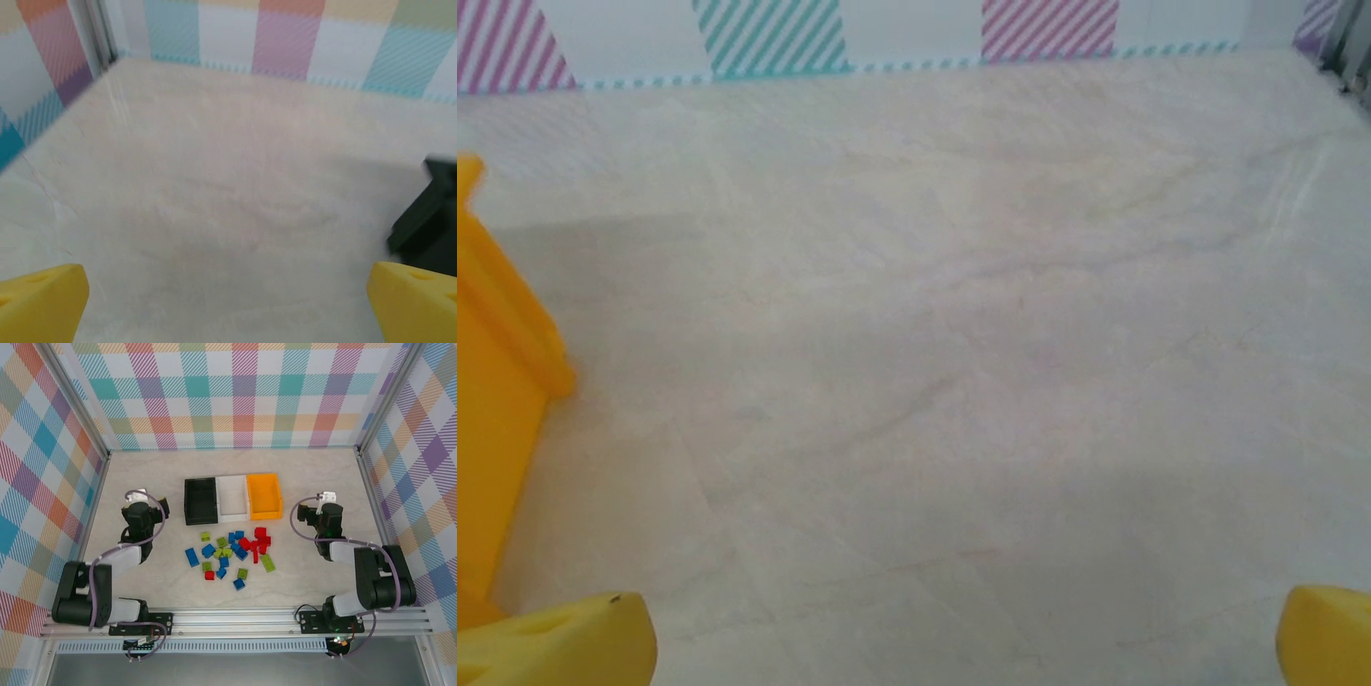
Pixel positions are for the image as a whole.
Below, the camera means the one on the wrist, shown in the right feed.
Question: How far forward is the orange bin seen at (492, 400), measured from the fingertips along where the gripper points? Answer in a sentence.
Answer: The approach-axis offset between the TCP and the orange bin seen at (492, 400) is 3.9 inches.

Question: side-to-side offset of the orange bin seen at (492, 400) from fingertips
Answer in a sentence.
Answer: The lateral move that lines the hand up with the orange bin seen at (492, 400) is 5.6 inches left.

